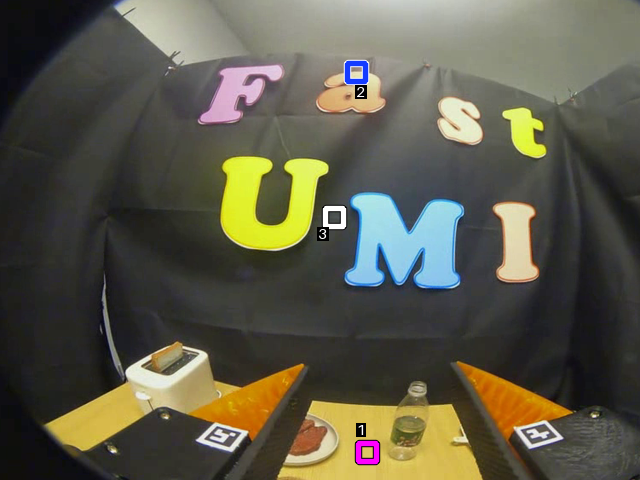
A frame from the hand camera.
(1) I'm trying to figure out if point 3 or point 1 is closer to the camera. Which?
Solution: point 1
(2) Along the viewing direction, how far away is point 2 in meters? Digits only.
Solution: 0.898
